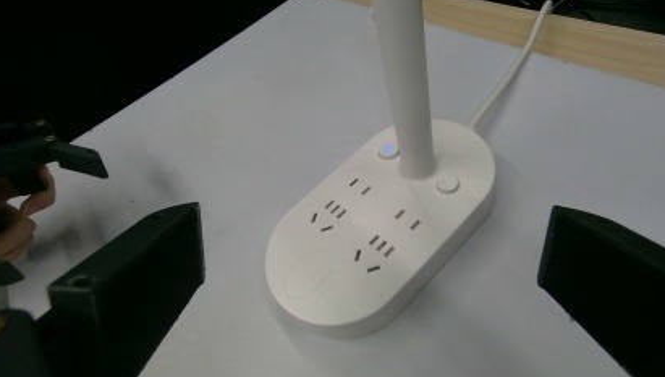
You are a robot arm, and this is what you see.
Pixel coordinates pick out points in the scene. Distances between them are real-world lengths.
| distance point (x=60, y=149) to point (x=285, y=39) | 30cm |
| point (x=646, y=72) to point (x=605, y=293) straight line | 31cm |
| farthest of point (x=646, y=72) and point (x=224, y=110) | Point (x=224, y=110) |
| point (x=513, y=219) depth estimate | 24cm |
